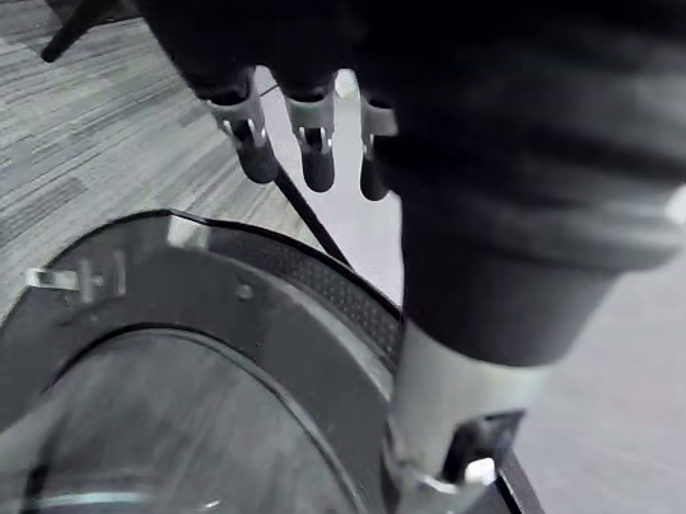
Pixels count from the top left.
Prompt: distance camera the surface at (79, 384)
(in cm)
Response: The camera is 9.7 cm from the surface at (79, 384).

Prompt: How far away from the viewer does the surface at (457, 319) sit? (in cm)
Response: 6.2 cm.

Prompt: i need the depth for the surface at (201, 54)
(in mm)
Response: Approximately 93 mm.

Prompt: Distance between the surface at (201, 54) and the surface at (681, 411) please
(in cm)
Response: I get 103.9 cm.

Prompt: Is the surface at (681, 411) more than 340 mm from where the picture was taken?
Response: yes

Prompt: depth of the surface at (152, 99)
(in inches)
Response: Looks like 36.9 in.

